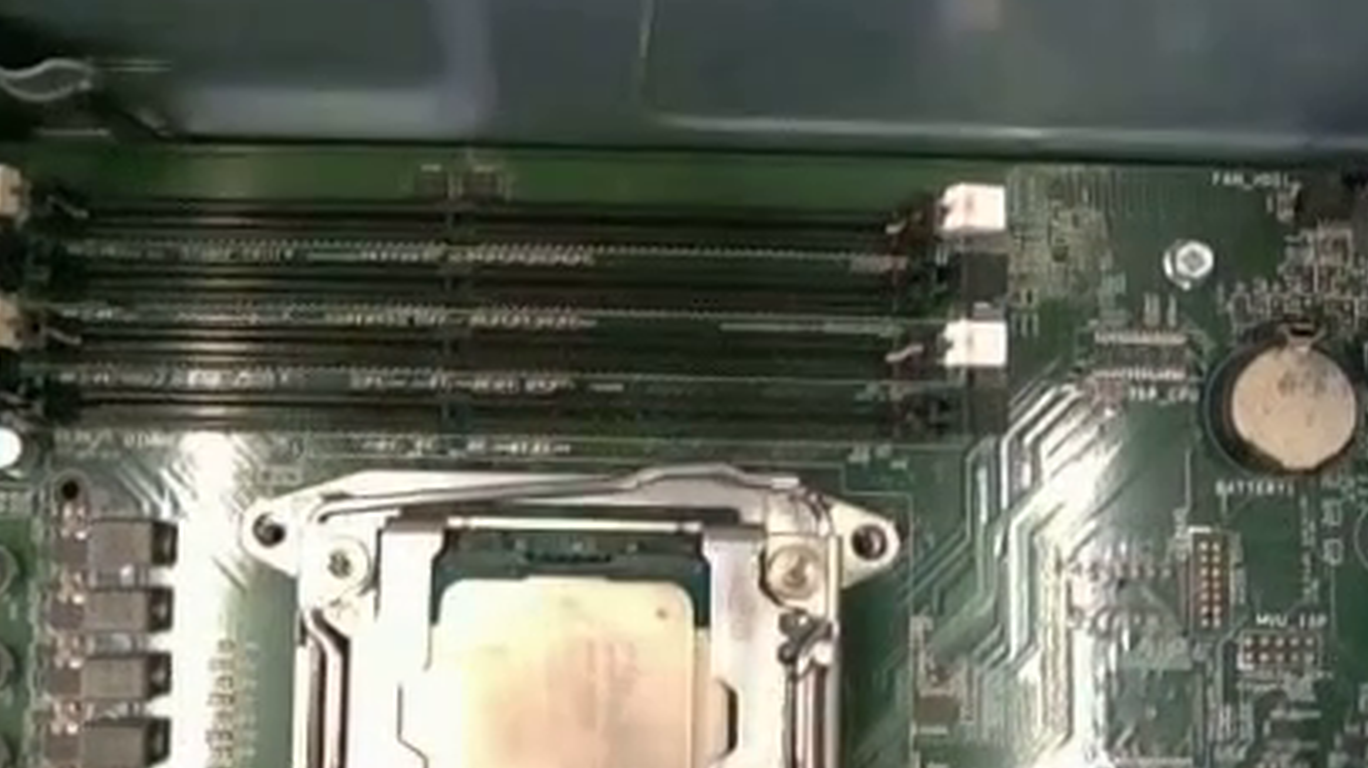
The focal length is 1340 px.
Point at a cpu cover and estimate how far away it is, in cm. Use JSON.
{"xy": [759, 661], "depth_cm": 20.3}
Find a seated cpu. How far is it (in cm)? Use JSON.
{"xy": [564, 719], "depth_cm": 20.0}
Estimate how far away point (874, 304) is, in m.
0.210
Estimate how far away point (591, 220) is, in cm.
21.3
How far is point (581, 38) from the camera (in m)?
0.180
